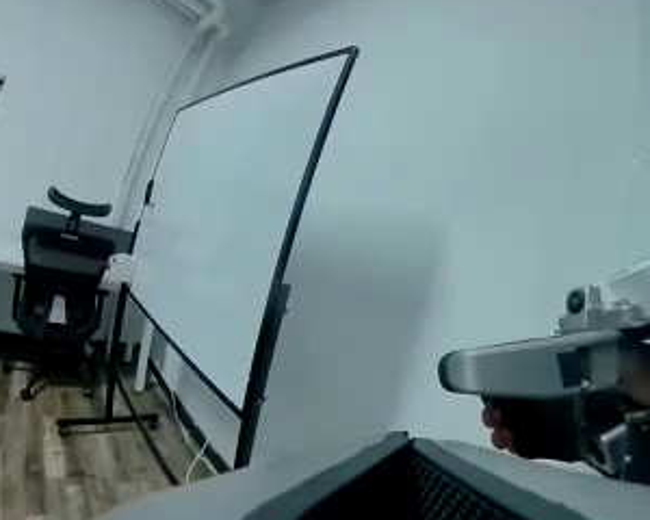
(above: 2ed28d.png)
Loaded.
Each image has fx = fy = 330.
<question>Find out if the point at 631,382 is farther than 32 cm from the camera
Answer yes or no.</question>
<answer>No</answer>
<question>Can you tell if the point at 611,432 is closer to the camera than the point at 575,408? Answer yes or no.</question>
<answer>Yes</answer>
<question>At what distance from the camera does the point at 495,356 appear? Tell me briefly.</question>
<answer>It's about 16.5 cm away.</answer>
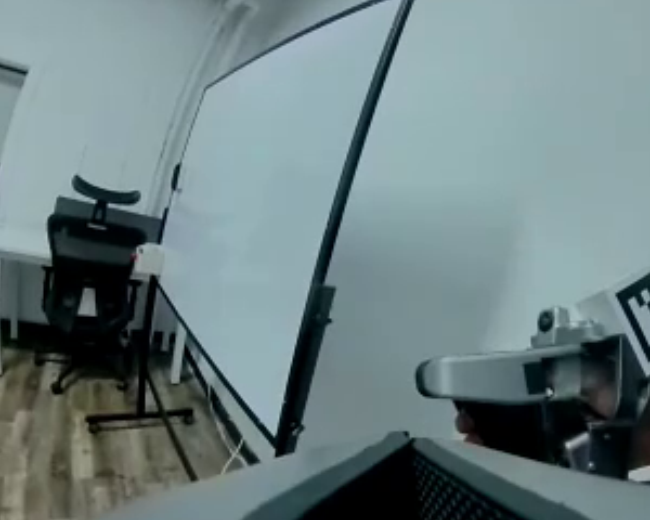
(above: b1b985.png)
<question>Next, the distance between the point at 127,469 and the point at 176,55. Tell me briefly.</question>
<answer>Around 292.6 cm, point to point.</answer>
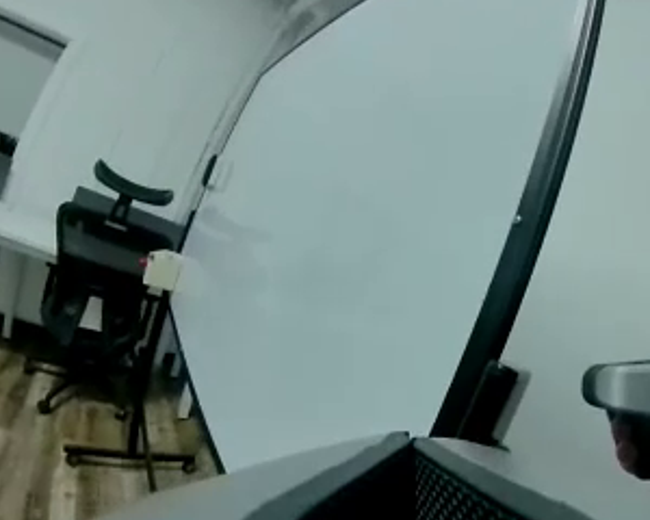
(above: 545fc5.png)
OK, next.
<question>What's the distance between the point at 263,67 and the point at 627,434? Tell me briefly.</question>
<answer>Just about 300.2 cm.</answer>
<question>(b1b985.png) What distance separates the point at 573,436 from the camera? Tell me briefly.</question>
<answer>Around 17.8 cm.</answer>
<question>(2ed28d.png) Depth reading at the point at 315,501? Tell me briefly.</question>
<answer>The point at 315,501 sits about 6.9 cm away.</answer>
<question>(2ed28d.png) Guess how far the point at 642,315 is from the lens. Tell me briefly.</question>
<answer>14.9 cm or so.</answer>
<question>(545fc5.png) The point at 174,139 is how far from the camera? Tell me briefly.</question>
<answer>The depth is 233.3 cm.</answer>
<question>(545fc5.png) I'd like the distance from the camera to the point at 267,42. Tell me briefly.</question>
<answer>I'd estimate 248.5 cm.</answer>
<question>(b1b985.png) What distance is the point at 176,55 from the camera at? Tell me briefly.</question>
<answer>It's about 252.5 cm away.</answer>
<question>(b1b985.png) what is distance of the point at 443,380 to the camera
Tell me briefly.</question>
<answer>I'd estimate 19.3 cm.</answer>
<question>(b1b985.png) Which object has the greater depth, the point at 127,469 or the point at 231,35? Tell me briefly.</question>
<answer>The point at 231,35, I'd say.</answer>
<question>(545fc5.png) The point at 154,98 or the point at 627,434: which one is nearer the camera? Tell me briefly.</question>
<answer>That's the point at 627,434.</answer>
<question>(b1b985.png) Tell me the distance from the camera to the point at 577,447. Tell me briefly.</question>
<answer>Roughly 17.3 cm.</answer>
